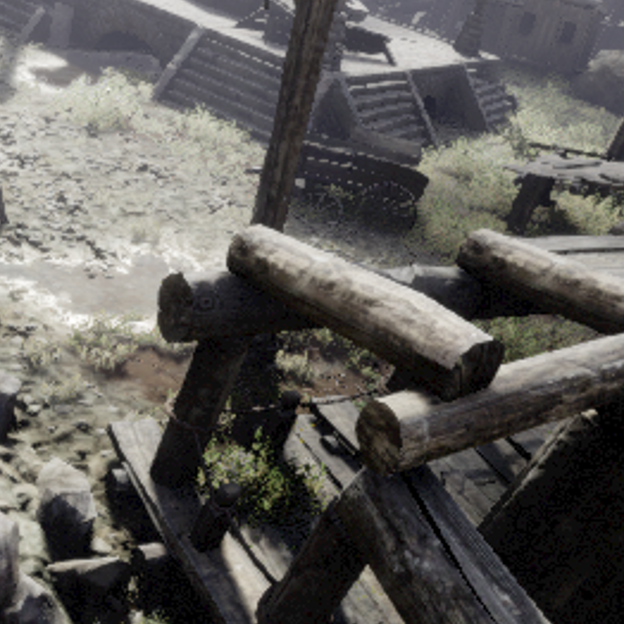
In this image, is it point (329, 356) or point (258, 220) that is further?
point (329, 356)

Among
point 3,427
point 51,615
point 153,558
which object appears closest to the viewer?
point 51,615

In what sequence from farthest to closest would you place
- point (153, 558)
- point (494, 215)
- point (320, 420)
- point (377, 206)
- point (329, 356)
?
point (494, 215), point (377, 206), point (329, 356), point (320, 420), point (153, 558)

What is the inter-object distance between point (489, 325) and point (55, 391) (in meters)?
7.13

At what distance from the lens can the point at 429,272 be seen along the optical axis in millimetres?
6914

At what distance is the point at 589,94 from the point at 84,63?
958 inches

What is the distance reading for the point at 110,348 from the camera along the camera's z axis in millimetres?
9257

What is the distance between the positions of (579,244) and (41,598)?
5.72m

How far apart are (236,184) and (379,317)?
37.2 ft

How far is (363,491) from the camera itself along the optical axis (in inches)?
162

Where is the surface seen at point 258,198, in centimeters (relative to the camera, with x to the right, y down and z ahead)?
(-61, -122, 881)

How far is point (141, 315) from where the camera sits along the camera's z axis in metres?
9.99

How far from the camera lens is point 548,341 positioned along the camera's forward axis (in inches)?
494

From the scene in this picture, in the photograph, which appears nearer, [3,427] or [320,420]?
[3,427]

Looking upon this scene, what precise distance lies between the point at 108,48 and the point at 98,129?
22.5ft

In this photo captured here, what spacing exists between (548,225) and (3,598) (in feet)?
49.8

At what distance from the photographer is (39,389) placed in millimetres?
8282

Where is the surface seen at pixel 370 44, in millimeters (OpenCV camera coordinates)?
(1583, -7192, 22200)

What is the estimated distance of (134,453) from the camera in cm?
726

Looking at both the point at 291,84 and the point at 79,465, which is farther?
the point at 291,84

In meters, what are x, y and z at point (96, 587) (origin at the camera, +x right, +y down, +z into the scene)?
(-1.74, 2.22, 5.86)

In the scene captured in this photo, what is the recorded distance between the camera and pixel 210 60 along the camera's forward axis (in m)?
19.2

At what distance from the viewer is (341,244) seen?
14.1 meters
